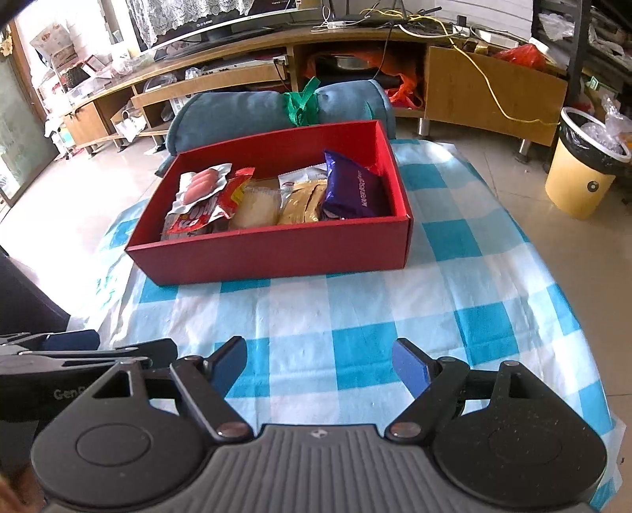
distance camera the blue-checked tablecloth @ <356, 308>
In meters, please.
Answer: 0.262
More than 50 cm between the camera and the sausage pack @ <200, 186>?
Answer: No
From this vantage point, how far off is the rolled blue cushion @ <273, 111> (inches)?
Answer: 15.7
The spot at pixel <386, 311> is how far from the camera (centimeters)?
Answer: 25.6
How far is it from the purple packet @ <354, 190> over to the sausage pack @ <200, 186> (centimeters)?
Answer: 15.5
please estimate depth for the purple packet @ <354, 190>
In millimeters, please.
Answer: 275
